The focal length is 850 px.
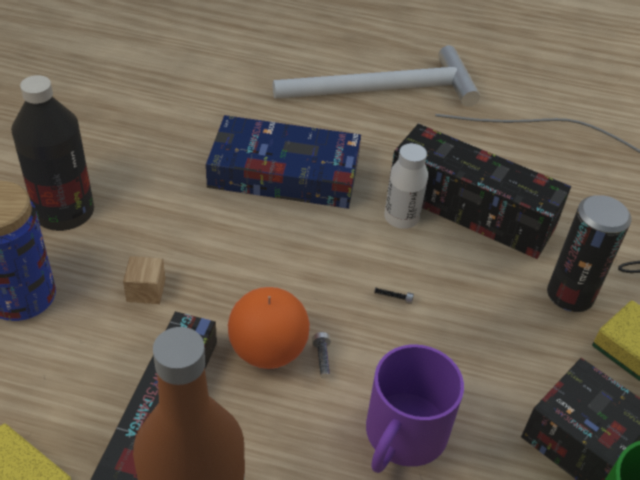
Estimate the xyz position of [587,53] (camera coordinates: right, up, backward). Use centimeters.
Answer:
(40.5, 28.2, -128.3)

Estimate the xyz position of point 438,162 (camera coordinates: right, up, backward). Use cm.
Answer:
(13.8, 9.0, -98.4)

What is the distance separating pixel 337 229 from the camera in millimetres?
996

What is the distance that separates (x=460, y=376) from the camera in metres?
0.76

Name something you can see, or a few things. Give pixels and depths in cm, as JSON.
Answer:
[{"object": "box", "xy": [284, 161], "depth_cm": 101.4}]

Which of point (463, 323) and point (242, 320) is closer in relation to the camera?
point (242, 320)

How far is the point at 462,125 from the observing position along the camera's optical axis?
1.15 meters

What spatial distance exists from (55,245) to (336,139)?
357 mm

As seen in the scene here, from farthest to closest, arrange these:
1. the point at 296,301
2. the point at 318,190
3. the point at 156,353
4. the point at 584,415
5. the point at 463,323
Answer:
1. the point at 318,190
2. the point at 463,323
3. the point at 296,301
4. the point at 584,415
5. the point at 156,353

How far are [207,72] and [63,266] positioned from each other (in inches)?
15.47

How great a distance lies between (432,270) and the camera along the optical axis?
0.96 metres

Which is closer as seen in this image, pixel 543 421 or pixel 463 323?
pixel 543 421

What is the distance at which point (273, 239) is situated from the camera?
0.98 m

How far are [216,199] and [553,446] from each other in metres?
0.48

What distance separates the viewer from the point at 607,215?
844 mm

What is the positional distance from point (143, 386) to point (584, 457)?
1.338ft

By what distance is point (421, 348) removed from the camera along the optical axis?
2.573 feet

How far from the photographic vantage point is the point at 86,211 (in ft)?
3.19
